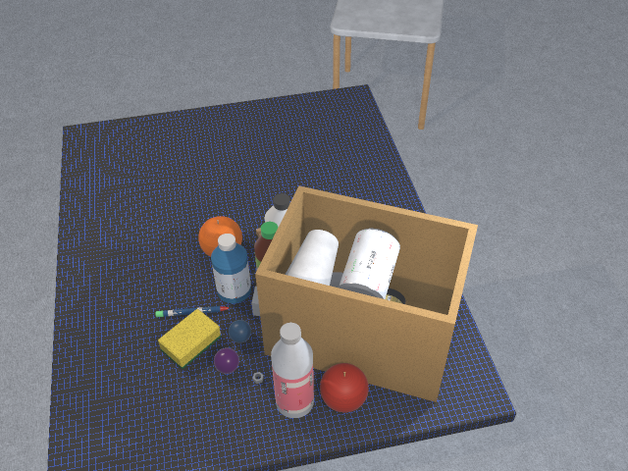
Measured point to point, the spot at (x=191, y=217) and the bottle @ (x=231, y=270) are 0.3 m apart.
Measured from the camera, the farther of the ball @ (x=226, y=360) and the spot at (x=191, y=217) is the spot at (x=191, y=217).
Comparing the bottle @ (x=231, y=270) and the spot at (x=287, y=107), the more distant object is the spot at (x=287, y=107).
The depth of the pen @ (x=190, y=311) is 1.3 m.
